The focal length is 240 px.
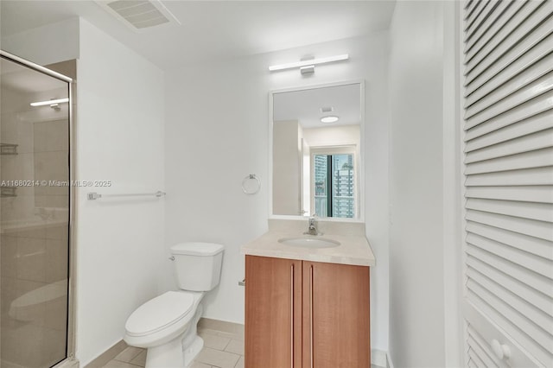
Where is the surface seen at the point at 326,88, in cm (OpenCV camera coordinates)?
(39, -75, 185)

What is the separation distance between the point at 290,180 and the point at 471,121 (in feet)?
4.55

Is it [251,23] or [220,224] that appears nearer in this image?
[251,23]

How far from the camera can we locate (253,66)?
200 cm

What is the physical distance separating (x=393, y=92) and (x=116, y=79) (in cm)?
202

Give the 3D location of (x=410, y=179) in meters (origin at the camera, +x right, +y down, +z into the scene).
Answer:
(0.64, -0.02, 1.12)

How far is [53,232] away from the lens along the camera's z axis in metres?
1.47

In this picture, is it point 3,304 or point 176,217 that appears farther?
point 176,217

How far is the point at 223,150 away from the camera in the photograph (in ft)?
6.79

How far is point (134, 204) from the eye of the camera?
6.38 feet

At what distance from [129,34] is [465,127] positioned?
2155mm

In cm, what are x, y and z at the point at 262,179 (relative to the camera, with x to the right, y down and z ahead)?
(-12, -4, 198)

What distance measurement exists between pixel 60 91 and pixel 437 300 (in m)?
2.23

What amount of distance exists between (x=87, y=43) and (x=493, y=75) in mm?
2185

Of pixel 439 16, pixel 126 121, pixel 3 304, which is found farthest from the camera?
pixel 126 121

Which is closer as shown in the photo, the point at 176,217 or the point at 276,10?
the point at 276,10

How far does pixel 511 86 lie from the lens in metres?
0.47

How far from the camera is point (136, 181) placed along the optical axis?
1961 mm

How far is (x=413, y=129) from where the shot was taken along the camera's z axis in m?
1.07

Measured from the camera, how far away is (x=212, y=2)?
56.5 inches

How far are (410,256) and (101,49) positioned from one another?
2.37 meters

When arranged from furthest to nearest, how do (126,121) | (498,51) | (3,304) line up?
(126,121), (3,304), (498,51)

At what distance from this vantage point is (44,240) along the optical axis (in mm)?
1451
